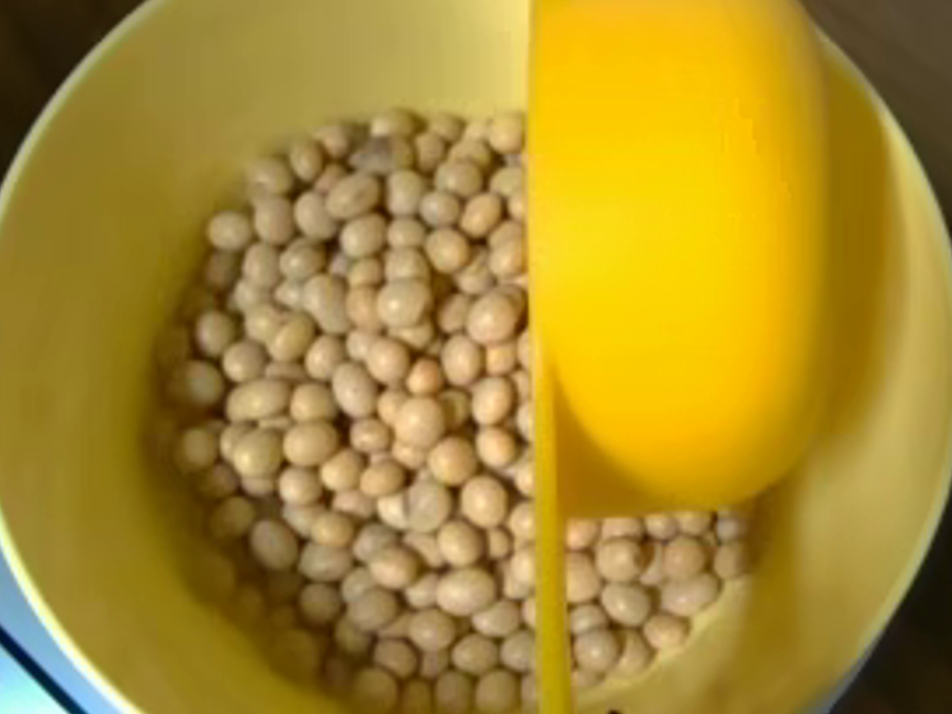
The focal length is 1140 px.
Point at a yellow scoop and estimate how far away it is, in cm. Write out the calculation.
Pixel: (677, 236)
Endpoints: (537, 376), (820, 376)
Size in the image = 820 - 537 = 283 px
True size: about 2.8 cm
Distance = focal length * true size / size in the image = 1140 * 2.8 / 283 = 11.3 cm
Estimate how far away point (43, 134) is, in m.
0.138
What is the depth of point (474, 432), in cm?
16.8
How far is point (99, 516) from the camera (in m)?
0.144
